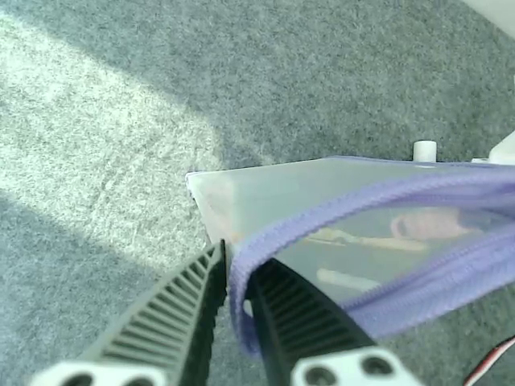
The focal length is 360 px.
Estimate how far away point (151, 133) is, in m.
0.292
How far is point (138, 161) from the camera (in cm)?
28.7
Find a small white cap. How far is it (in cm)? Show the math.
Location: (424, 149)
Edge pixels: (424, 141), (424, 162)
Size in pixels = 162 - 141 = 21 px
Real size ~ 1.9 cm
Distance from the camera = focal length * real size / size in pixels = 360 * 1.9 / 21 = 32.6 cm
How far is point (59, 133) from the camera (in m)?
0.274
